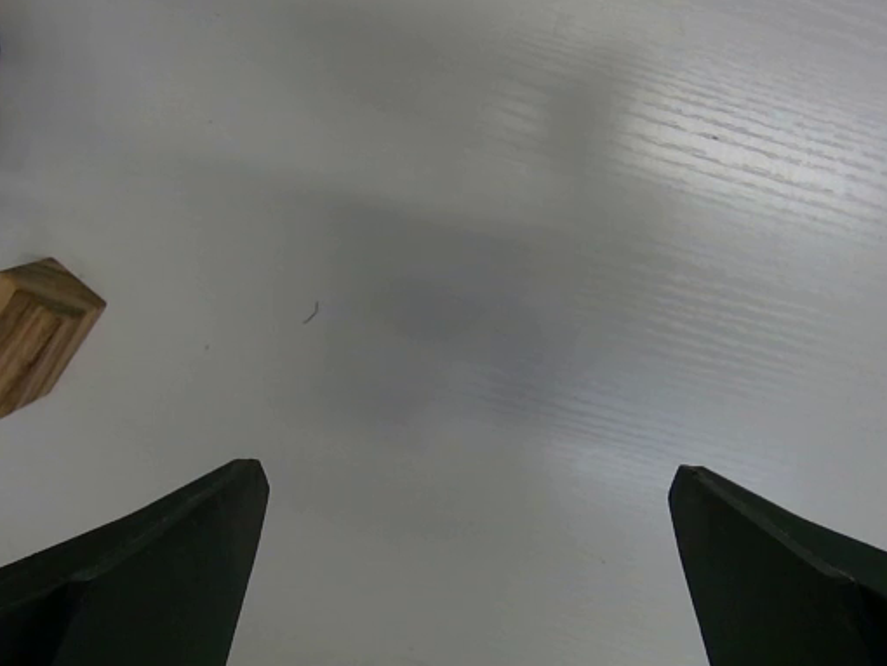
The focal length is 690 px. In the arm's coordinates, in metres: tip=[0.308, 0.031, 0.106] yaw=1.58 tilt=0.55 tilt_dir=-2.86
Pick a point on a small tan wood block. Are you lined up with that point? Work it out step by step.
Small tan wood block: at (35, 315)
Going straight down, the gripper lands at: (516, 335)
Error right in the image ≈ -0.183 m
Error up in the image ≈ 0.009 m
Image right, in the arm's axes = (cos(yaw), sin(yaw)) = (cos(1.58), sin(1.58)) = (-0.009, 1.000)
Image up, in the arm's axes = (-sin(yaw), cos(yaw)) = (-1.000, -0.009)
Move = error right × image right + error up × image up = -0.183 × (-0.009, 1.000) + 0.009 × (-1.000, -0.009) = (-0.007, -0.183) m
Target = tip + move = (0.308, 0.031) + (-0.007, -0.183) = (0.301, -0.152) m
Length of the move = √((-0.007)² + (-0.183)²) = 0.183 m
Lined up (within 0.02 m)? 0.183 ≥ 0.02, so no
